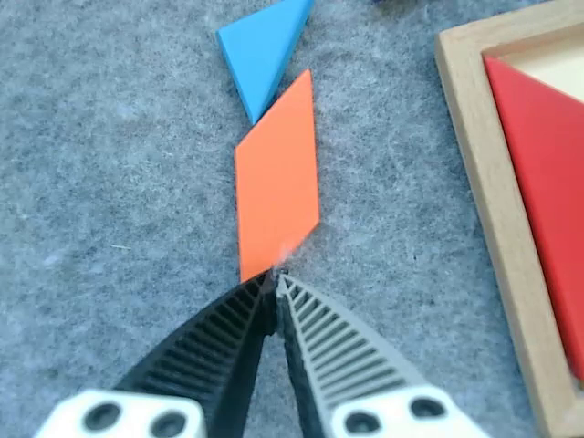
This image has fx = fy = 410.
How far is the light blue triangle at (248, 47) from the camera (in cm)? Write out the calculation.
Physical span: about 2.5 cm
Edges: (215, 33), (287, 64)
Apparent span = sqrt((287 - 215)^2 + (64 - 33)^2) = 78 px
Distance = focal length * physical span / apparent span = 410 * 2.5 / 78 = 13.1 cm
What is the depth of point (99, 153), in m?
0.14
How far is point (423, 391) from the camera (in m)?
0.07
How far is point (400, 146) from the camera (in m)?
0.13
